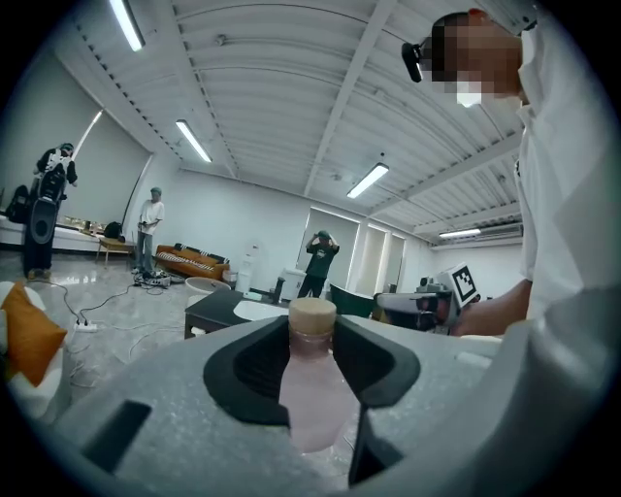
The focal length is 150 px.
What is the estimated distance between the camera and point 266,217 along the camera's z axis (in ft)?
12.186

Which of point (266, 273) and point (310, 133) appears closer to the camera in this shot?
point (310, 133)

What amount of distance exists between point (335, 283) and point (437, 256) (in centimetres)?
419.0

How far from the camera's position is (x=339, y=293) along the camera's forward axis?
3.390 meters

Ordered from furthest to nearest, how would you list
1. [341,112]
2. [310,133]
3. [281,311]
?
1. [310,133]
2. [341,112]
3. [281,311]

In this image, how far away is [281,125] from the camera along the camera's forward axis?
183.1 cm

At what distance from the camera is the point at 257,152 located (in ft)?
8.498

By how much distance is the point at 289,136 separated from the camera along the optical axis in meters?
2.039

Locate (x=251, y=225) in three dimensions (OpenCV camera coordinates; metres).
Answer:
(-1.532, -0.482, 3.629)

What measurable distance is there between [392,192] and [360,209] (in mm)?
1407

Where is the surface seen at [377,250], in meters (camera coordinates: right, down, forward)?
(2.139, 0.215, 4.395)

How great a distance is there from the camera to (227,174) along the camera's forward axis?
3.411 meters

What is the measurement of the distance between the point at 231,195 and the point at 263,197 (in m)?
0.891

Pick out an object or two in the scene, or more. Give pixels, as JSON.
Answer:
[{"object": "pale pink bottle", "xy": [312, 388]}]

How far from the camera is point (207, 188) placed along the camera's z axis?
3.439 metres

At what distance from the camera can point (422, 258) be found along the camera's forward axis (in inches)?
179.12

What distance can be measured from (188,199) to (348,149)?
424.3cm

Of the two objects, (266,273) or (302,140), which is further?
(266,273)
